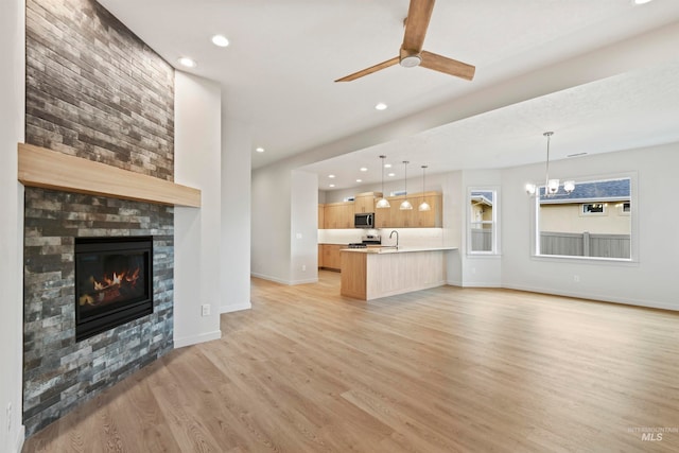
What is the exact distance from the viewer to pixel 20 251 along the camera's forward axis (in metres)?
1.87

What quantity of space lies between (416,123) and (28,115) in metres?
4.24

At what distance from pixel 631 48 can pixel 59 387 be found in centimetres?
548

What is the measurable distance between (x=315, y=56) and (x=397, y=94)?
1.32 m

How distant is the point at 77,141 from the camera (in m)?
2.34

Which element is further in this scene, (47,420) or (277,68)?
(277,68)

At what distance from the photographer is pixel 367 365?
299 cm

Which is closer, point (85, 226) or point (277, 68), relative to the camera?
point (85, 226)

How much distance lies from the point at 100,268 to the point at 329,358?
89.1 inches

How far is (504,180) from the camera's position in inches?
291

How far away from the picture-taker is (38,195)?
2025 mm

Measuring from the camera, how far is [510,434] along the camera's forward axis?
1972 mm

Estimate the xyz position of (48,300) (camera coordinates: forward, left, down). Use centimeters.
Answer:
(209, 201, 51)

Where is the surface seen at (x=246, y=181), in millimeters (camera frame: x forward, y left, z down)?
(5273, 1618, -776)

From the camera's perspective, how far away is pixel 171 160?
334cm

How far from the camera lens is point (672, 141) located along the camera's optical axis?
5.22 m

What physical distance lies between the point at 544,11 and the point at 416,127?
7.38 ft

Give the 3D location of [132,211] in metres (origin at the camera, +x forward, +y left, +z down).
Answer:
(2.84, 1.95, -0.14)

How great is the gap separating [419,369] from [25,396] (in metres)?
2.95

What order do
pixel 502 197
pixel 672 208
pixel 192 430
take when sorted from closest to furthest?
1. pixel 192 430
2. pixel 672 208
3. pixel 502 197

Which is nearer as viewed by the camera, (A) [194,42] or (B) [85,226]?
(B) [85,226]

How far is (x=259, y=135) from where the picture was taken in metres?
5.67

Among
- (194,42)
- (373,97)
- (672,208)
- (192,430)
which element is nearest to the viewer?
(192,430)
